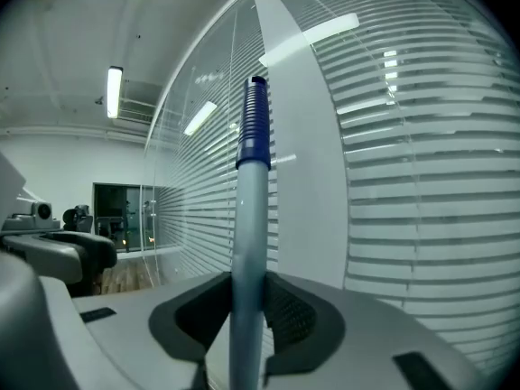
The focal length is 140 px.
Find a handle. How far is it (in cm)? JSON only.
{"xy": [249, 246], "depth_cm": 9.7}
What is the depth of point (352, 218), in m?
0.142
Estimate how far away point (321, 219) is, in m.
0.170
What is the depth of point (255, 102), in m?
0.113
